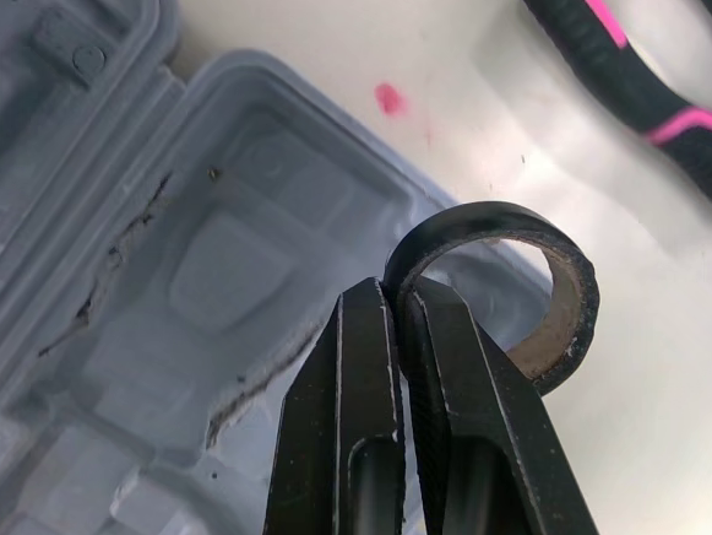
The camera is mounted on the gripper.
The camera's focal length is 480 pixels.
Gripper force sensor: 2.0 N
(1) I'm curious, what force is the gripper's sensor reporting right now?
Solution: 2.0 N
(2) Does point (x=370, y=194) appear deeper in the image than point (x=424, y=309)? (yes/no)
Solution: yes
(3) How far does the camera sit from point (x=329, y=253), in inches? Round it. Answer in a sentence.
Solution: The camera sees point (x=329, y=253) at a depth of 5in.
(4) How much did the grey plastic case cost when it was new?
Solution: I can't tell its price from a photo.
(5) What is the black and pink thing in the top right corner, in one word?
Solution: Handle
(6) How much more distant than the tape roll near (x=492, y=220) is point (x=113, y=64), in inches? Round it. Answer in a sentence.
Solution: From the camera, point (x=113, y=64) is more distant than the tape roll near (x=492, y=220) by 1in.
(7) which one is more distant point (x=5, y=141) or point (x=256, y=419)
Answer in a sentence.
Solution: From the camera's viewpoint, the farther of point (x=5, y=141) and point (x=256, y=419) is point (x=256, y=419).
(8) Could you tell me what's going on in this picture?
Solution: A black gripper holds a dark ring above an open grey plastic case on a pale surface, with a black and pink handle lying nearby.
